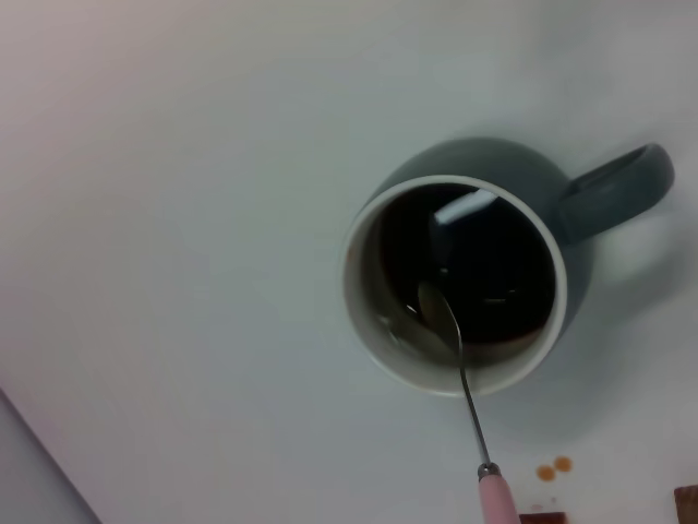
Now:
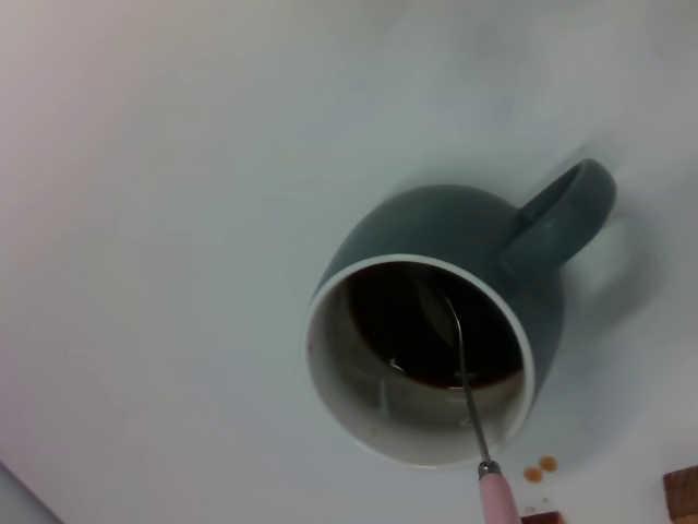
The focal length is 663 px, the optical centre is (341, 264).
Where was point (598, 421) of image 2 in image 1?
[621, 428]
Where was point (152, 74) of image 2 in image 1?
[240, 28]
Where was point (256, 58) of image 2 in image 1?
[348, 27]
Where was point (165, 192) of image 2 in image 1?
[230, 146]
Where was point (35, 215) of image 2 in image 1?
[94, 151]
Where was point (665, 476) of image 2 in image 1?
[677, 489]
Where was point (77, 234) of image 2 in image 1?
[134, 175]
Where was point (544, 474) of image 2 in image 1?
[558, 473]
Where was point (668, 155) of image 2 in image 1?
out of view
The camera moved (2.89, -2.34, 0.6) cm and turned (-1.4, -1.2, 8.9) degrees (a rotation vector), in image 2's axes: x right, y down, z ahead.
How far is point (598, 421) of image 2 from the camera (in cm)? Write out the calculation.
In image 1: (621, 428)
Lens distortion: small
With the camera's turn undone = (621, 428) rotated by (1.4, 1.2, -8.9) degrees = (657, 366)
Parallax in x = 657 - 598 = 59 px
Pixels from centre = 657 - 341 = 316 px
Depth = (focal length · move right - pixels from centre · move ahead) / parallax = (663 · 2.89 - 316 · 0.6) / 59 = (1916.07 - 189.6) / 59 = 1726.47 / 59 = 29.3 cm
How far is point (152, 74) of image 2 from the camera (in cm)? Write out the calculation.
In image 1: (240, 28)
Lens distortion: small
With the camera's turn undone = (240, 28) rotated by (1.4, 1.2, -8.9) degrees = (217, 28)
Parallax in x = 217 - 152 = 65 px
Pixels from centre = 217 - 341 = -124 px
Depth = (focal length · move right - pixels from centre · move ahead) / parallax = (663 · 2.89 - (-124) · 0.6) / 65 = (1916.07 - (-74.4)) / 65 = 1990.47 / 65 = 30.6 cm
